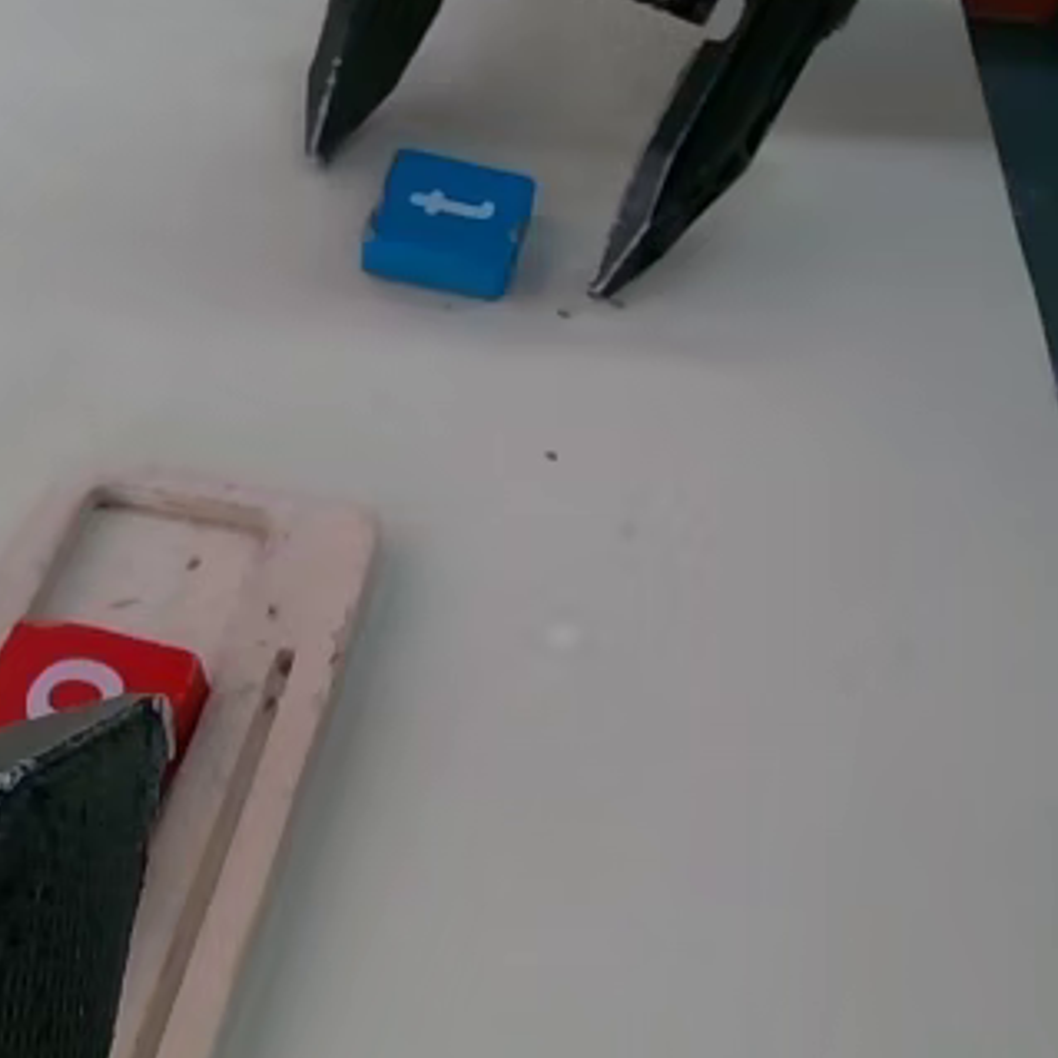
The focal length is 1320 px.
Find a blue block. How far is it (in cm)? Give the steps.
Position in the image: (449, 227)
Endpoints: (379, 209), (521, 242)
Size in the image = sqrt((521 - 379)^2 + (242 - 209)^2) = 146 px
Actual size ≈ 3.0 cm
Distance from the camera = focal length * actual size / size in the image = 1320 * 3.0 / 146 = 27.1 cm
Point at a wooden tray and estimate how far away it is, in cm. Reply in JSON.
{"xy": [243, 575], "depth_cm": 22.5}
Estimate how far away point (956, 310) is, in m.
0.275
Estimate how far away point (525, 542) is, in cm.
23.3
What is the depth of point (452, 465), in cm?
24.2
